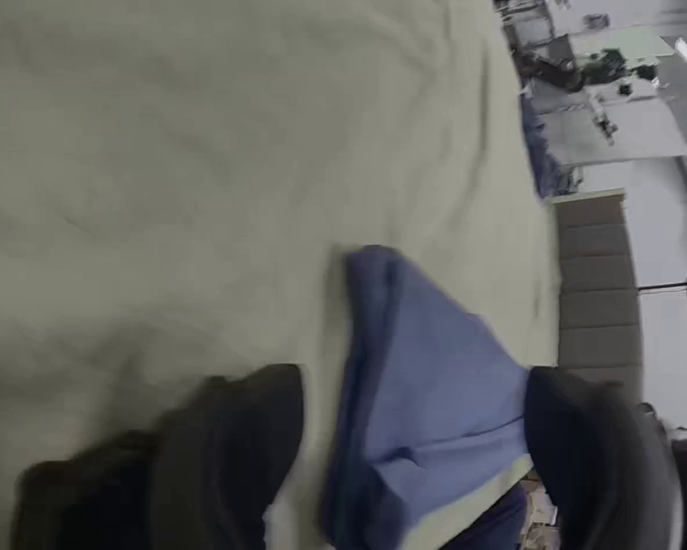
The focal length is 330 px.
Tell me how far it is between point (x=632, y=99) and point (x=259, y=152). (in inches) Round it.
162 inches

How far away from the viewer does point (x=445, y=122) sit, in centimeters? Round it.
26 centimeters

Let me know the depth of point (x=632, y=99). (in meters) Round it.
2.20 meters

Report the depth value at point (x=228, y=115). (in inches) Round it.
4 inches

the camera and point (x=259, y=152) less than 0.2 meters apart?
yes

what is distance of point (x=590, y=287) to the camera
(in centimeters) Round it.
106 centimeters

